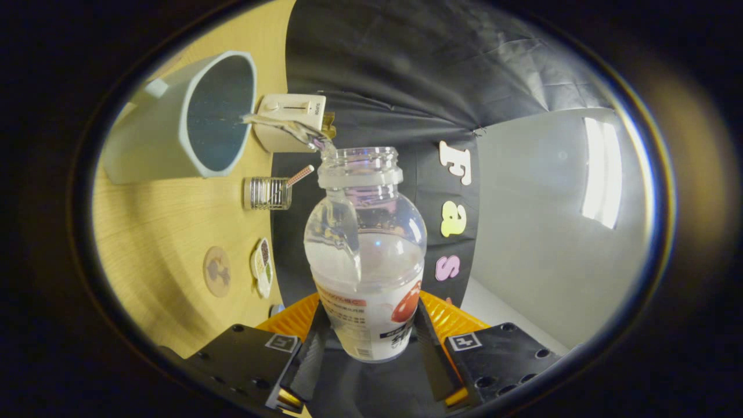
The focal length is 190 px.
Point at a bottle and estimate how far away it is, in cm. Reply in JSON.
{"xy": [364, 231], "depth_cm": 8.1}
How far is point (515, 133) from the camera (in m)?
1.11
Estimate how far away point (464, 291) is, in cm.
133.2
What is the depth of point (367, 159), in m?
0.08
